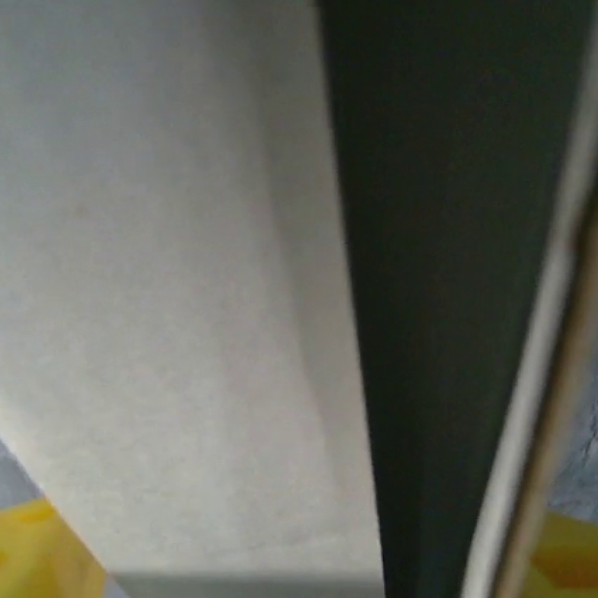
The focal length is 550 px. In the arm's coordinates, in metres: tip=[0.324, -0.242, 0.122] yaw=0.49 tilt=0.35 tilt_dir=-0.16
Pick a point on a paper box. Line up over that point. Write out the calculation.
Paper box: at (149, 280)
Spot straight below the gripper: (165, 221)
Offset right in the picture: about -0.013 m
Offset up in the picture: about 0.057 m, ignoring height (the point only appears below the landing spot because of the viewpoint)
Picture right, in the arm's axes = (cos(yaw), sin(yaw)) = (cos(0.49), sin(0.49)) = (0.882, 0.471)
Picture up, in the arm's axes = (-sin(yaw), cos(yaw)) = (-0.471, 0.882)
Move = offset right * picture right + offset up * picture up = -0.013 * (0.882, 0.471) + 0.057 * (-0.471, 0.882) = (-0.038, 0.044) m
Target = tip + move = (0.324, -0.242) + (-0.038, 0.044) = (0.286, -0.198) m
Distance to move = sqrt((-0.038)^2 + 0.044^2) = 0.058 m
Already lined up (within 0.02 m)? 0.058 >= 0.02, so no
